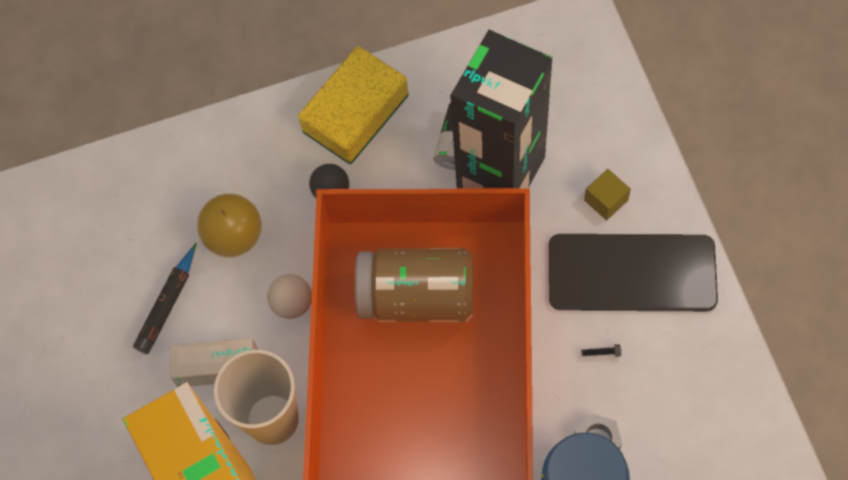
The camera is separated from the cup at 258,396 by 1.33 meters.
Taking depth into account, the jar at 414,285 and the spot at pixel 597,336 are 0.19 meters apart.
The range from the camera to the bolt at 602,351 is 1.33 meters.
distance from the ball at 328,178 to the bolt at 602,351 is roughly 0.31 meters
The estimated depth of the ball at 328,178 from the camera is 1.38 meters.
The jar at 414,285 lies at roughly 1.30 meters from the camera.
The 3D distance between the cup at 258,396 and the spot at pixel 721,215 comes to 0.94 meters.
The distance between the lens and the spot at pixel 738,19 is 2.16 meters.
